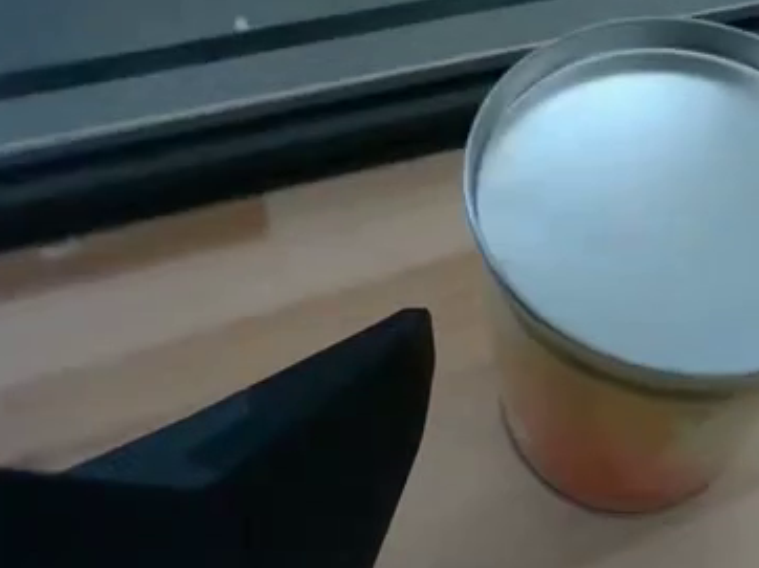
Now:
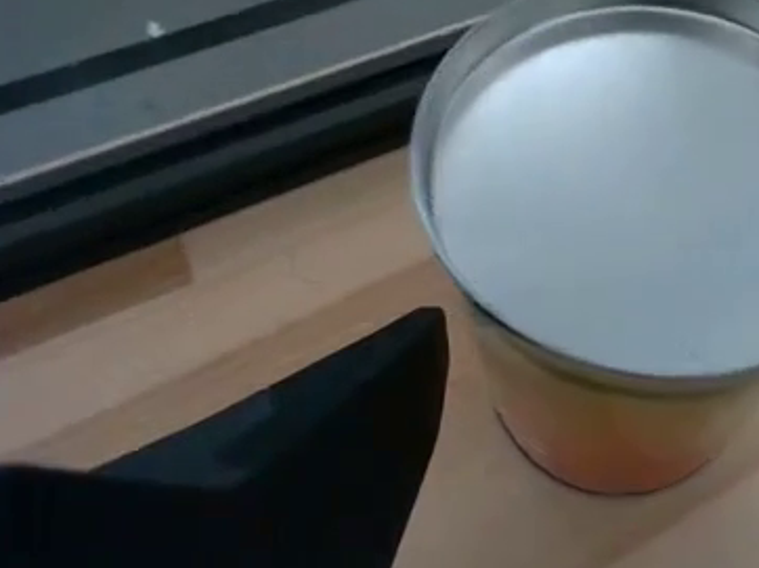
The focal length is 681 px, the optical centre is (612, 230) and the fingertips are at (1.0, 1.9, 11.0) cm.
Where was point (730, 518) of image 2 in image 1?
[724, 540]
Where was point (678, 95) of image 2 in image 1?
[711, 132]
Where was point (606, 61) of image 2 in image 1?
[651, 95]
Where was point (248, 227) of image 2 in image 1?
[324, 196]
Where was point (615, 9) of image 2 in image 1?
[664, 50]
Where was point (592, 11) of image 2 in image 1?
[643, 50]
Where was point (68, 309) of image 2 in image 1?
[161, 244]
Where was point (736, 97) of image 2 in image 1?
out of view
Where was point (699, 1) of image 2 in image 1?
[739, 52]
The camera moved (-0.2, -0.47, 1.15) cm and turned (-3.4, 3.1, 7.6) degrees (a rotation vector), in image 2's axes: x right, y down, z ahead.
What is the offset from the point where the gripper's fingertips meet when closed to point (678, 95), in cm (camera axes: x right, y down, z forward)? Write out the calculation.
Match in image 1: (711, 132)
Lens distortion: small
With the camera's turn undone = (711, 132) rotated by (3.4, -3.1, -7.6) degrees = (658, 81)
Shift in x = 658 − 678 = -20 px
Pixels from centre = 658 − 612 = 46 px
Depth = (focal length × move right − pixels from centre × move ahead) ÷ shift = (681 × (-0.2) − 46 × 1.15) ÷ (-20) = (-136.2 − 52.9) ÷ (-20) = -189.1 ÷ (-20) = 9.5 cm
Right of the camera = (x − centre x) × depth ÷ focal length = (678 − 612) × 9.5 ÷ 681 = 0.9 cm
Down from the camera = (y − centre y) × depth ÷ focal length = (95 − 230) × 9.5 ÷ 681 = -1.9 cm
From the fingertips = (right, down, depth) − fingertips = (0.9, -1.9, 9.5) − (1.0, 1.9, 11.0) = (-0.1, -3.8, -1.5) cm
Would the fingertips close on that exact spot? no
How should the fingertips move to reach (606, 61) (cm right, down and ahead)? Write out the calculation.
Match in image 1: (651, 95)
Lens distortion: small
With the camera's turn undone = (651, 95) rotated by (3.4, -3.1, -7.6) degrees = (593, 51)
Shift in x = 593 − 606 = -13 px
Pixels from centre = 593 − 612 = -19 px
Depth = (focal length × move right − pixels from centre × move ahead) ÷ shift = (681 × (-0.2) − (-19) × 1.15) ÷ (-13) = (-136.2 − (-21.85)) ÷ (-13) = -114.35 ÷ (-13) = 8.8 cm
Right of the camera = (x − centre x) × depth ÷ focal length = (606 − 612) × 8.8 ÷ 681 = -0.1 cm
Down from the camera = (y − centre y) × depth ÷ focal length = (61 − 230) × 8.8 ÷ 681 = -2.2 cm
From the fingertips = (right, down, depth) − fingertips = (-0.1, -2.2, 8.8) − (1.0, 1.9, 11.0) = (-1.1, -4.1, -2.2) cm
Would the fingertips close on that exact spot? no
